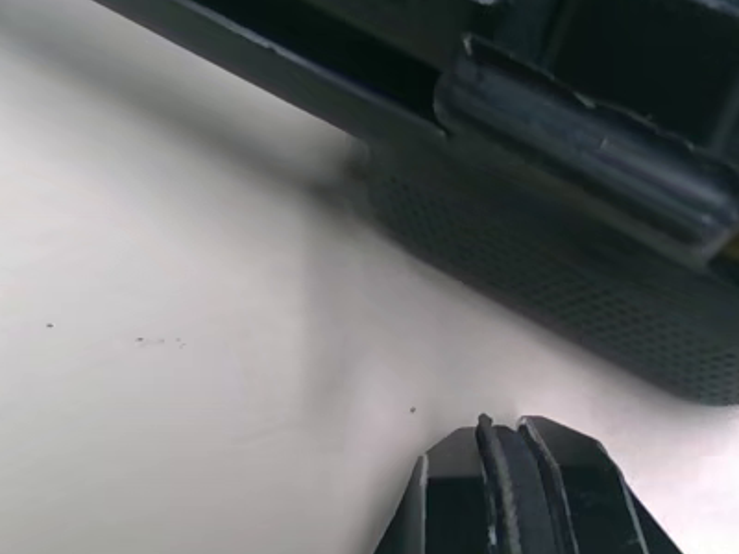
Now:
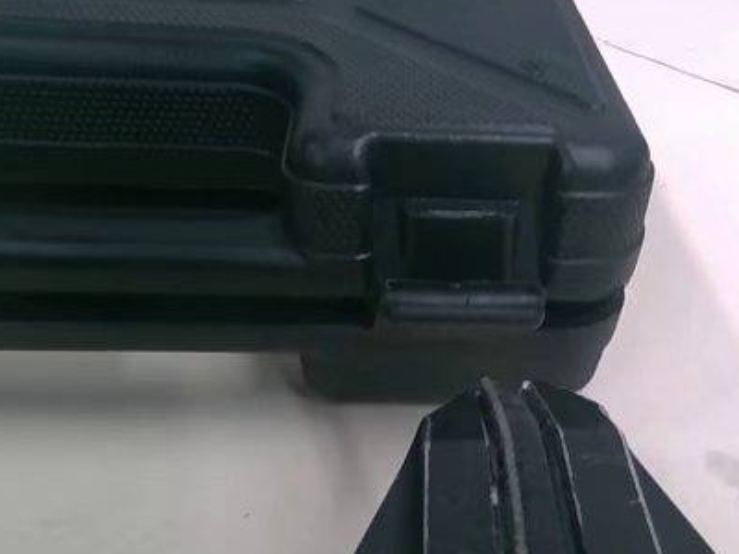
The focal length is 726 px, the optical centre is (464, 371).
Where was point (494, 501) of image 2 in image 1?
on the gripper
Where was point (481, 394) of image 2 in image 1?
on the gripper
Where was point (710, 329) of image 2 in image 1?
out of view
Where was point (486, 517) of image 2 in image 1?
on the gripper
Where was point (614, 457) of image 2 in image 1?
on the gripper
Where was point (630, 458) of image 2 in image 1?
on the gripper
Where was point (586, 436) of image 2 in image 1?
on the gripper
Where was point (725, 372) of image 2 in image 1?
out of view
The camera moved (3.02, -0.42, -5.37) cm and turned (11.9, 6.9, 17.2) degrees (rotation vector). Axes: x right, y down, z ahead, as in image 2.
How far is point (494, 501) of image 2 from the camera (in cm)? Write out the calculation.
Match in image 1: it moves with the camera, so can't triangulate
Estimated depth ≈ 6.6 cm
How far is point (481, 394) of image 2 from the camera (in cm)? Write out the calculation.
Match in image 1: it moves with the camera, so can't triangulate
Estimated depth ≈ 8.3 cm
